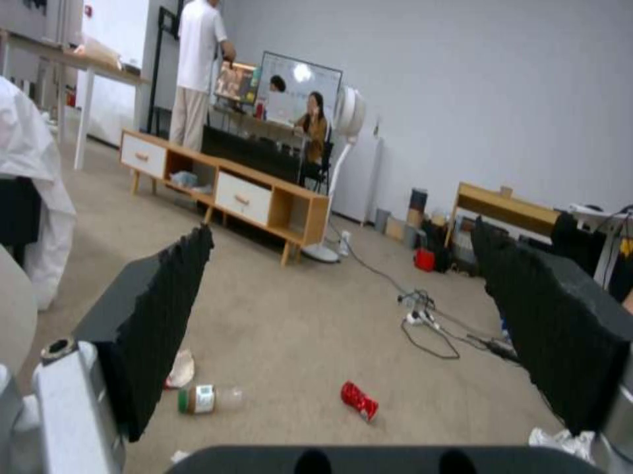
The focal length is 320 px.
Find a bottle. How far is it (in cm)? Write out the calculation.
Pixel: (201, 399)
Opposite edges: (178, 401), (243, 395)
Span in the image = sqrt((243 - 178)^2 + (401 - 395)^2) = 65 px
Physical span ≈ 17.9 cm
Distance from the camera = focal length * physical span / span in the image = 320 * 17.9 / 65 = 88.1 cm
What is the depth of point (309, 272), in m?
2.211
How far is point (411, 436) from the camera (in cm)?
104.6
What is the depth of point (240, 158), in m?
2.600
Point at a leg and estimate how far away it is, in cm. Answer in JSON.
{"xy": [84, 122], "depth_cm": 275.4}
